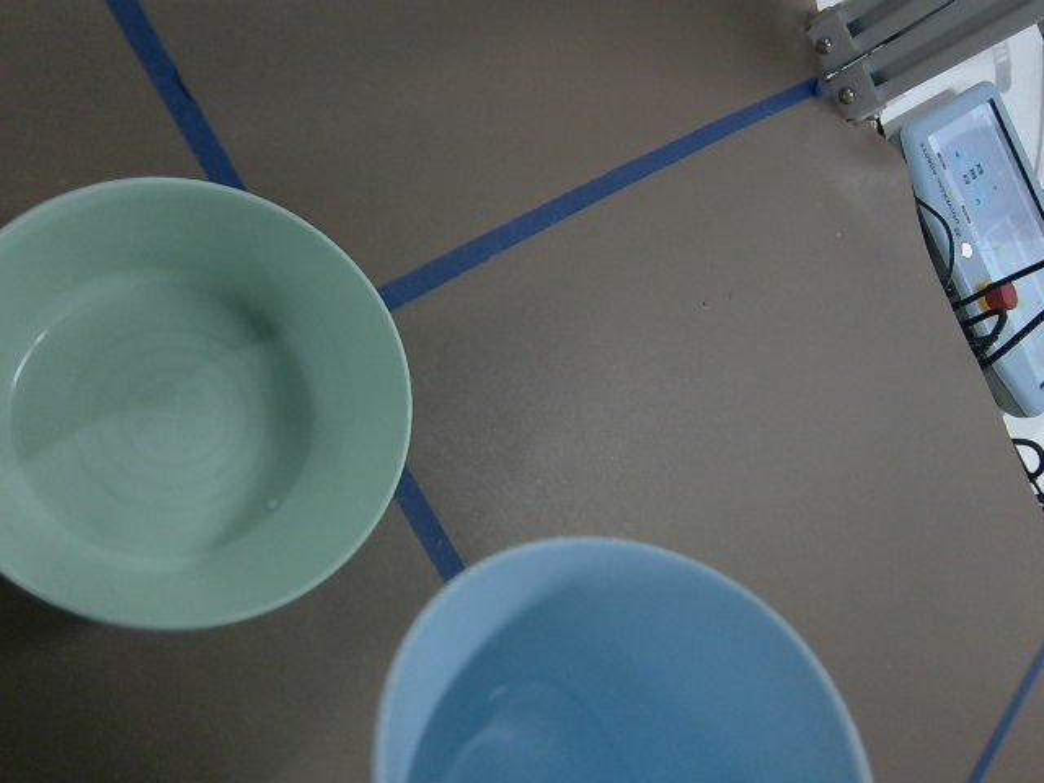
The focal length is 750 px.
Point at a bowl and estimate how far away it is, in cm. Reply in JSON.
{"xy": [204, 392], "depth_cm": 23.8}
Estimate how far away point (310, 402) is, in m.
0.25
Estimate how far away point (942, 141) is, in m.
0.69
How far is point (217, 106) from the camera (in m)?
0.26
